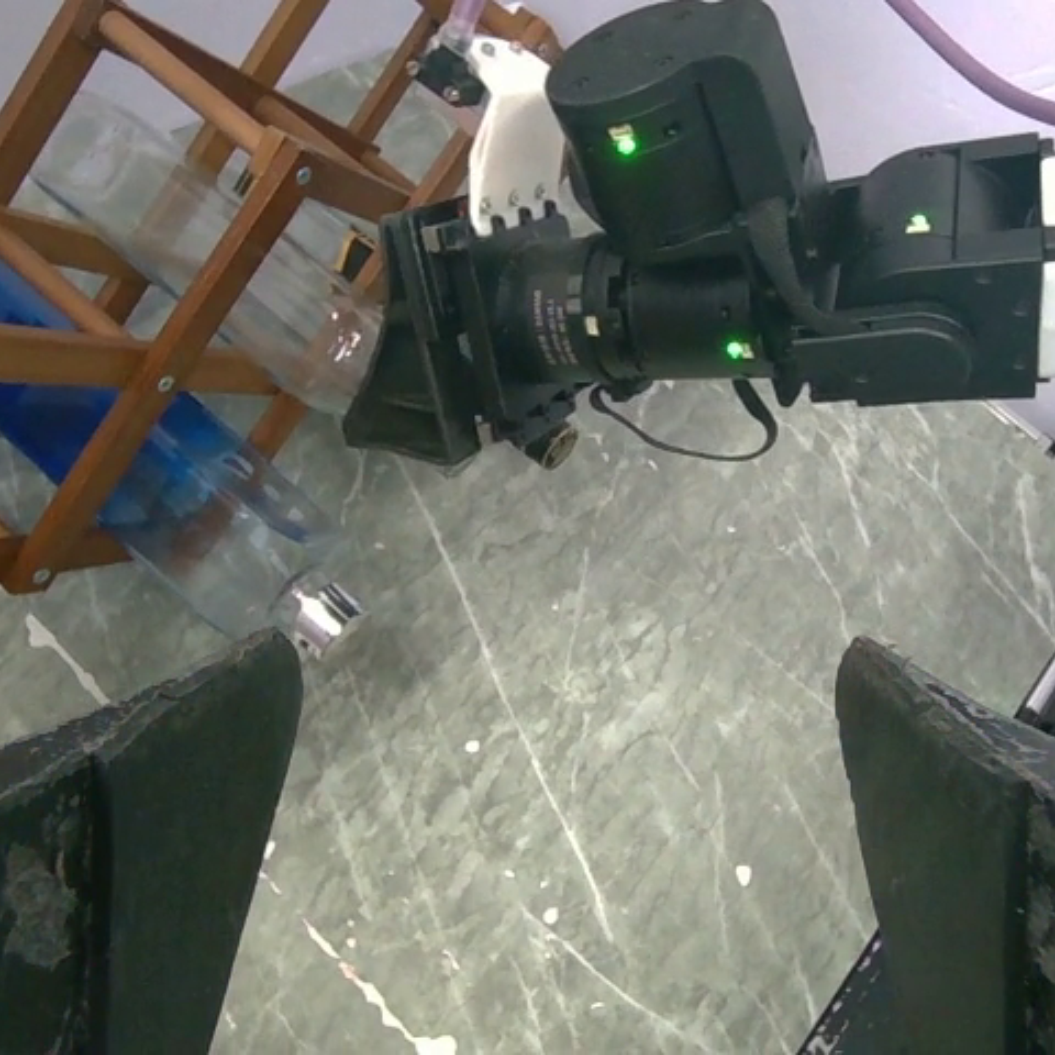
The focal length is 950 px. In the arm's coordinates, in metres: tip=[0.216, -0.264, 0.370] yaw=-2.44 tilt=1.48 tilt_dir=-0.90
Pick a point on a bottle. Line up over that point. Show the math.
Bottle: at (110, 170)
Where the gripper would land: (395, 982)
Error right in the picture ≈ -0.187 m
Error up in the picture ≈ 0.323 m
Picture right, in the arm's axes = (cos(yaw), sin(yaw)) = (cos(-2.44), sin(-2.44)) = (-0.764, -0.645)
Picture up, in the arm's axes = (-sin(yaw), cos(yaw)) = (0.645, -0.764)
Move = error right · picture right + error up · picture up = -0.187 · (-0.764, -0.645) + 0.323 · (0.645, -0.764) = (0.351, -0.126) m
Target = tip + move = (0.216, -0.264) + (0.351, -0.126) = (0.567, -0.390) m
Distance to move = √(0.351² + (-0.126)²) = 0.373 m
Lined up to begin with (within 0.02 m)? 0.373 ≥ 0.02, so no
